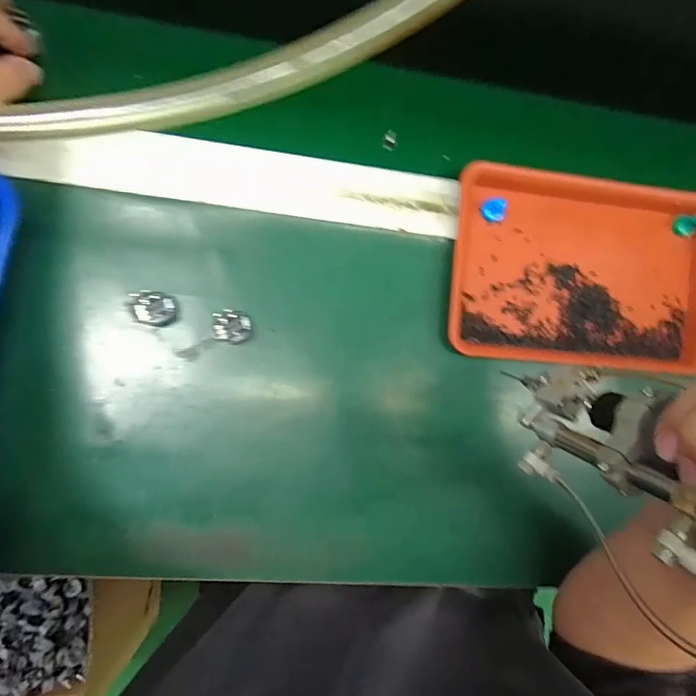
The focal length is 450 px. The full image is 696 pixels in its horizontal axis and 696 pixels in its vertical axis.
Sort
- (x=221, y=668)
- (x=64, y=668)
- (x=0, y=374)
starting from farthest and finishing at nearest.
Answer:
(x=64, y=668), (x=0, y=374), (x=221, y=668)

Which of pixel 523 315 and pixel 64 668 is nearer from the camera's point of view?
pixel 523 315

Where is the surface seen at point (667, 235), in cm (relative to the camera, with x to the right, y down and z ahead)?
(28.7, -10.0, 38.3)

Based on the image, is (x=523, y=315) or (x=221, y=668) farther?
(x=523, y=315)

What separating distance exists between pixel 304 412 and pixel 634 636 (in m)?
0.289

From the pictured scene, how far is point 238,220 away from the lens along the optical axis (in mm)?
372

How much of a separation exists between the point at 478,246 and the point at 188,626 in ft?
1.204

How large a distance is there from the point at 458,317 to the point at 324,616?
0.254m

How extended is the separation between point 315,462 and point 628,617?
256mm

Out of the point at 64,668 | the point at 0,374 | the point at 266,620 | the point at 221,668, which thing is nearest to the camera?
the point at 221,668

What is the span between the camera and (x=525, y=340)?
379mm

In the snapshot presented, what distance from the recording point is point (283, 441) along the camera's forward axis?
380mm

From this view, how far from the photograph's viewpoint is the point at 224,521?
36.1cm

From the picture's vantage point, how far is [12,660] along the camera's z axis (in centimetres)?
74.1

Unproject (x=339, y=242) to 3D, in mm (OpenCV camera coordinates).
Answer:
(-5, -87, 380)

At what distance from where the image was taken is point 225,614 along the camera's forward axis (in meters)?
0.325

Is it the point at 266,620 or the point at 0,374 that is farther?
the point at 0,374

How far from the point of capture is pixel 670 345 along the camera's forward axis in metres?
0.377

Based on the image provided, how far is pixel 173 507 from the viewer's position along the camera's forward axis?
0.360m

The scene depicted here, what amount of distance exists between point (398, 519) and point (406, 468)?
4.4cm

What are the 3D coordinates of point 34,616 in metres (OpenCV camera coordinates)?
(-0.512, 0.444, 0.761)

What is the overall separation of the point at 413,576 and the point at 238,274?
288 mm

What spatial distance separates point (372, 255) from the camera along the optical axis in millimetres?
385
